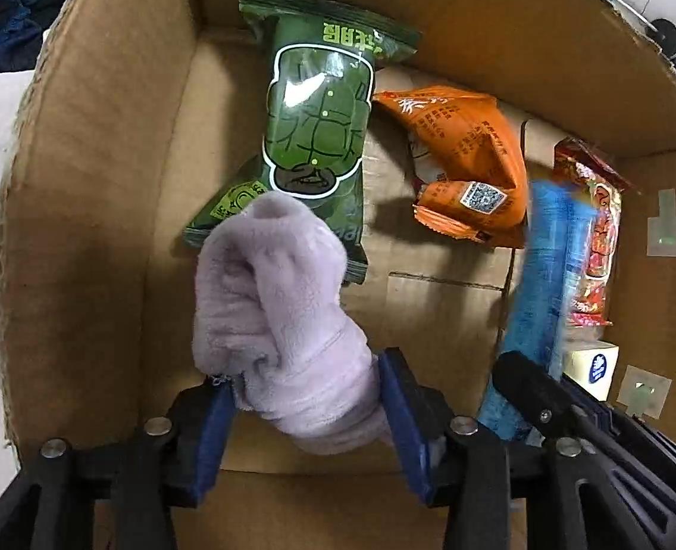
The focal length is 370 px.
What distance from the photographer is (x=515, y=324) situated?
149mm

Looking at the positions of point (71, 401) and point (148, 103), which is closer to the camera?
point (71, 401)

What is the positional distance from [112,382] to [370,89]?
150 millimetres

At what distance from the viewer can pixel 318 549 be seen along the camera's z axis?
120 mm

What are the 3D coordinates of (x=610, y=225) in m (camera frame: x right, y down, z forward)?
(0.169, -0.027, 0.178)

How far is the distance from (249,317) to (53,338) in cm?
5.6

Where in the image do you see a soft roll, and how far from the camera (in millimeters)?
(279, 326), 87 millimeters

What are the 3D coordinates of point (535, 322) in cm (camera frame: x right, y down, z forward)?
(8.4, 2.1, 13.9)

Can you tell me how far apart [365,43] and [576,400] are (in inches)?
6.02

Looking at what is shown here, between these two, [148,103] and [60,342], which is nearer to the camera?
[60,342]

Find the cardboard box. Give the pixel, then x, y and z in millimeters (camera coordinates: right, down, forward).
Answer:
[79, 187], at (-70, -23, 79)

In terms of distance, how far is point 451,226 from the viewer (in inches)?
6.07

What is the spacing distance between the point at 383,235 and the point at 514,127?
4.28 inches

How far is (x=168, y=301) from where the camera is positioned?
156 mm

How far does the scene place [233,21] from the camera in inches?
5.49

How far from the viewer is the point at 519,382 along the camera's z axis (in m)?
0.118

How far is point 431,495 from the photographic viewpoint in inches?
2.45

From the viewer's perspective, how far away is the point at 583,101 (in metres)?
0.157

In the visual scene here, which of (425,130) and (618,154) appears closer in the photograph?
(425,130)
